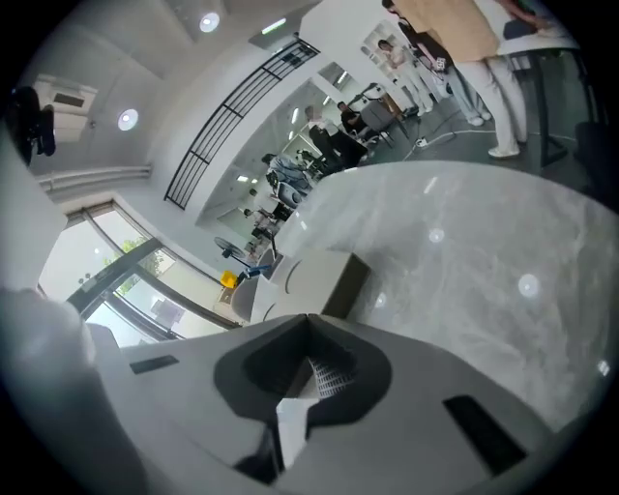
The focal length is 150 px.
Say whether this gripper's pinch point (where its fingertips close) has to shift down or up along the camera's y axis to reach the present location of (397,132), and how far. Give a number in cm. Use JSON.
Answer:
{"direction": "up", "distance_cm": 213.4}

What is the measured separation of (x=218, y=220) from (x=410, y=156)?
5.41 metres

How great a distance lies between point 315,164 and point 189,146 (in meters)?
3.51

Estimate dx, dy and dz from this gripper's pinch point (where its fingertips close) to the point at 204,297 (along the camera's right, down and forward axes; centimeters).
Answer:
(-213.6, 102.6, 235.7)

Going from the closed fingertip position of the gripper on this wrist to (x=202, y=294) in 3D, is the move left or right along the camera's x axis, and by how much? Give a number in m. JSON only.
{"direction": "left", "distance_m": 2.188}

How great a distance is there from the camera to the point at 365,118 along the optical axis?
1634 millimetres

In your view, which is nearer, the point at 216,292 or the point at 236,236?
the point at 216,292

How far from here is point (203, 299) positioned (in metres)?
2.41

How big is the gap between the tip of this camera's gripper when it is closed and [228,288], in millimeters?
3093

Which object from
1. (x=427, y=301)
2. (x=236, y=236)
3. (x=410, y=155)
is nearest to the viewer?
(x=427, y=301)

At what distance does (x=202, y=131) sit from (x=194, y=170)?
42.08 inches

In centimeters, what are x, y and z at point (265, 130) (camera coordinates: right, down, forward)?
(-128.7, -328.7, 344.1)

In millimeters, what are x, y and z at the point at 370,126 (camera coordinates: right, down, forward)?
(904, -1764, 1718)

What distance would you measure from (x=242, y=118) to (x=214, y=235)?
3281 mm

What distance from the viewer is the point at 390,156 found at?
1.89m

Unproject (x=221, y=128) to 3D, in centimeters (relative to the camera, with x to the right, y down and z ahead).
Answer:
(-229.6, -302.3, 281.9)

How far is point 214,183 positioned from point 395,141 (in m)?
4.13

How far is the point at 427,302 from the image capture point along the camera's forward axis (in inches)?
5.71

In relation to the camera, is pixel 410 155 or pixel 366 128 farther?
pixel 366 128

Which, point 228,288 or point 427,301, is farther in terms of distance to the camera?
point 228,288

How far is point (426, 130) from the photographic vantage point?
140.9 cm

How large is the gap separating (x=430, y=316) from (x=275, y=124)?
17.331 feet

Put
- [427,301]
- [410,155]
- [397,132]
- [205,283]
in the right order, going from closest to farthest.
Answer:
[427,301] → [410,155] → [397,132] → [205,283]

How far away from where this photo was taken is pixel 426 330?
13.3 cm

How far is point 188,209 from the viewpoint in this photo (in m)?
3.24

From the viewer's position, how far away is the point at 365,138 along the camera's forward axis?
2638 mm

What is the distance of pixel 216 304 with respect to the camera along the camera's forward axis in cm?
221.4
